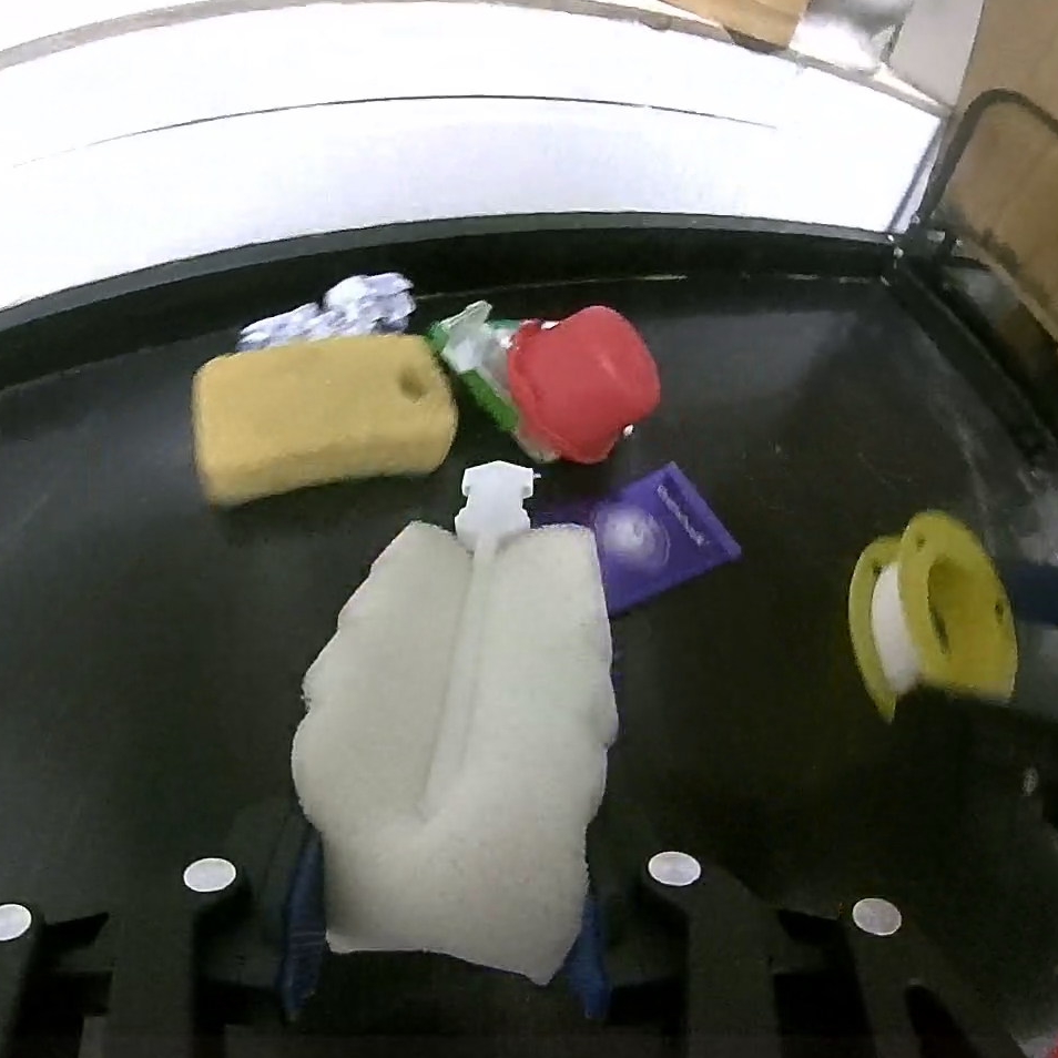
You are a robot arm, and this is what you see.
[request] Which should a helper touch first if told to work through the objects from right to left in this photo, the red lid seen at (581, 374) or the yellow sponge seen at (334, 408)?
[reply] the red lid
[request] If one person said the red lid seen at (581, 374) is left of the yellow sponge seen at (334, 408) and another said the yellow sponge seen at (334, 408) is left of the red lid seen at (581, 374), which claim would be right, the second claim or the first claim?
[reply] the second claim
